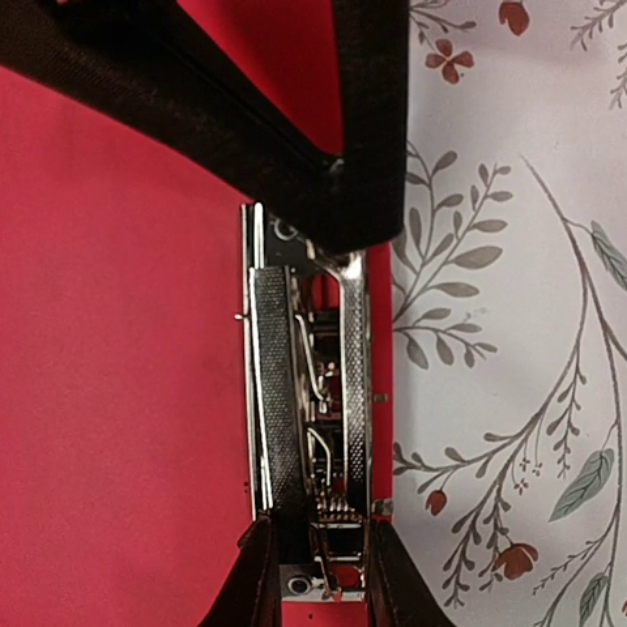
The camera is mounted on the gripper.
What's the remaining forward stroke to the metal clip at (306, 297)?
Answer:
2 cm
